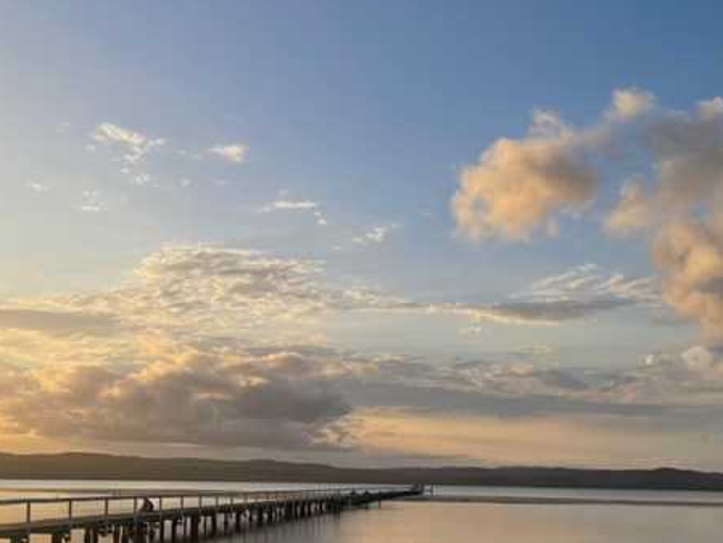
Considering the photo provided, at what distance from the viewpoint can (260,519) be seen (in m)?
70.6

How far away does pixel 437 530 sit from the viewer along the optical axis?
71.0 metres

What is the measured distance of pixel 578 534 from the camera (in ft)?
237

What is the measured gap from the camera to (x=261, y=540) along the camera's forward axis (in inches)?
2285
